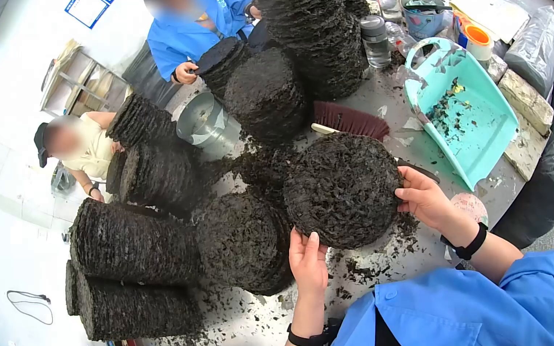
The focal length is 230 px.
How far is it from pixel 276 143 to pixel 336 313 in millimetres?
485

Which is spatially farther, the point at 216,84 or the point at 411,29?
the point at 216,84

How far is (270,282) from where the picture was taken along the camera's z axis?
0.43 meters

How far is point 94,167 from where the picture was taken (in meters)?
0.98

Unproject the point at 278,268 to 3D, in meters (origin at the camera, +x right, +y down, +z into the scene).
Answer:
(0.002, 0.194, 0.427)

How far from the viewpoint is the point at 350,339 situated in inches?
9.16

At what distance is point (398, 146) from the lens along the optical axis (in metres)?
0.49

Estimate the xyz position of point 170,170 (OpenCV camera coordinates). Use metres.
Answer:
(-0.354, -0.011, 0.687)

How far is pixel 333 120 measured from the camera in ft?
1.82

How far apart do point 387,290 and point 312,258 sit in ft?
0.46

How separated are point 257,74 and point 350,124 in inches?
10.54

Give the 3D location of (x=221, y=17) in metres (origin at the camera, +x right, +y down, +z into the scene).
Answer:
(-0.249, -0.682, 0.791)

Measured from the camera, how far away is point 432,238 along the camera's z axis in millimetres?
386

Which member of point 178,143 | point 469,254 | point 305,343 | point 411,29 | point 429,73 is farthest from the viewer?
point 178,143

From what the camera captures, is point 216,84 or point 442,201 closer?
point 442,201

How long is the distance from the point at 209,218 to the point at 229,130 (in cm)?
41.9

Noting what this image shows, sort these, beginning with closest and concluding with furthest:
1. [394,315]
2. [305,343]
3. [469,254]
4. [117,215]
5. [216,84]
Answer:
[394,315], [469,254], [305,343], [117,215], [216,84]

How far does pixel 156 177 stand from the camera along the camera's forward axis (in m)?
0.63

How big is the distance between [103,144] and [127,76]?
2.05 meters

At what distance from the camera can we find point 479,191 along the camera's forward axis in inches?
14.08

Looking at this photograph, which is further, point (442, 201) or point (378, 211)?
point (378, 211)

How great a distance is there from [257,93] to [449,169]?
19.32 inches

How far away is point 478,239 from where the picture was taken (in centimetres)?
24.5
